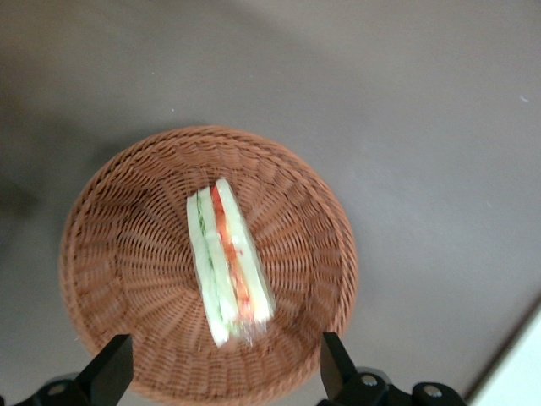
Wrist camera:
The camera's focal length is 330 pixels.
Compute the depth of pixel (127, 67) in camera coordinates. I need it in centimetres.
34.3cm
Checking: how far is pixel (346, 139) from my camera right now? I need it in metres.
0.359m
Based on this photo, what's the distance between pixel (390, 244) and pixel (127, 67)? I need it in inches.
13.7in
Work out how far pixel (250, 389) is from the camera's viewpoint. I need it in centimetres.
34.5cm
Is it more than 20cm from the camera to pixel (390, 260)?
Yes
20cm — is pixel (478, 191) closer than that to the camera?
No
